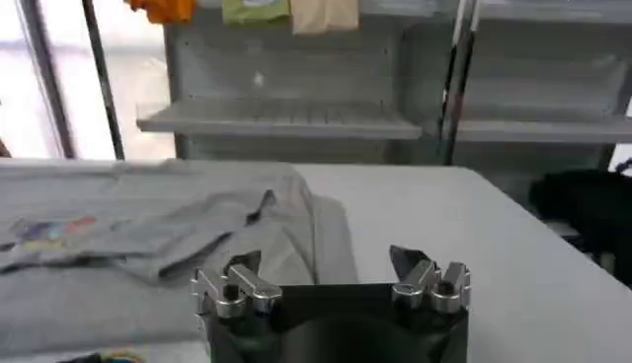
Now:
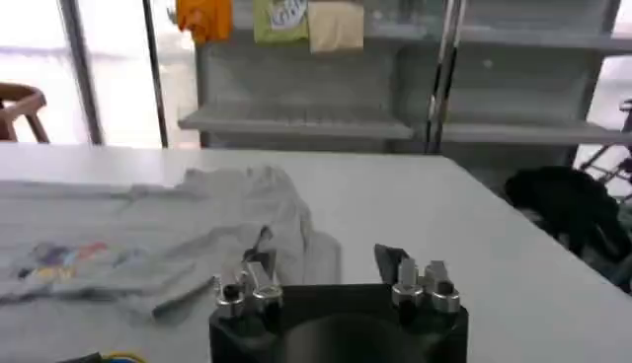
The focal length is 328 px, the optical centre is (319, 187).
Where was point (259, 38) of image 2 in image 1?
[228, 18]
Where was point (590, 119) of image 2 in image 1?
[629, 114]
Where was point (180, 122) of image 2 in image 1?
[140, 122]
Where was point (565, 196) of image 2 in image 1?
[609, 207]
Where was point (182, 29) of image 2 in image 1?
[135, 9]
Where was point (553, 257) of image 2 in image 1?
out of view
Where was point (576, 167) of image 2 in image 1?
[611, 169]
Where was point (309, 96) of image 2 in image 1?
[299, 90]
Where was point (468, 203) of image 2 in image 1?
[519, 256]
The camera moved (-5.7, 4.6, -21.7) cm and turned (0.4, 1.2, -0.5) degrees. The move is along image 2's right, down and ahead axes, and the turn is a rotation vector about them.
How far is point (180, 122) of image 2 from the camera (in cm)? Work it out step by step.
In image 1: (140, 122)
Lens distortion: small
Corrected for the turn = (140, 122) rotated by (-0.4, -1.2, 0.5) degrees = (132, 122)
Parallax in x = 132 - 180 = -48 px
Pixels from centre = 132 - 319 = -187 px
Depth = (focal length * move right - pixels from centre * move ahead) / parallax = (328 * (-5.7) - (-187) * (-21.7)) / (-48) = (-1869.6 - 4057.9) / (-48) = -5927.5 / (-48) = 123.5 cm
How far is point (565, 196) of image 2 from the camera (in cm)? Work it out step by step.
In image 1: (609, 207)
Lens distortion: small
Corrected for the turn = (609, 207) rotated by (-0.4, -1.2, 0.5) degrees = (597, 211)
Parallax in x = 597 - 565 = 32 px
Pixels from centre = 597 - 319 = 278 px
Depth = (focal length * move right - pixels from centre * move ahead) / parallax = (328 * (-5.7) - 278 * (-21.7)) / 32 = (-1869.6 - (-6032.6)) / 32 = 4163 / 32 = 130.1 cm
